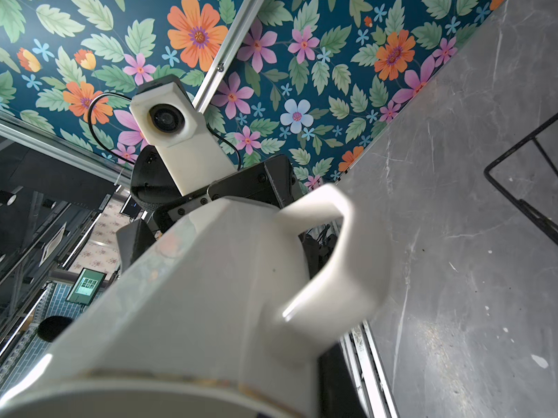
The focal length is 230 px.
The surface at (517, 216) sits 0.28 m from the camera.
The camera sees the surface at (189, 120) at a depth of 0.18 m.
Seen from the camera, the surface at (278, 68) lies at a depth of 0.55 m.
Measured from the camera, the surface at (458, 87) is 0.42 m away.
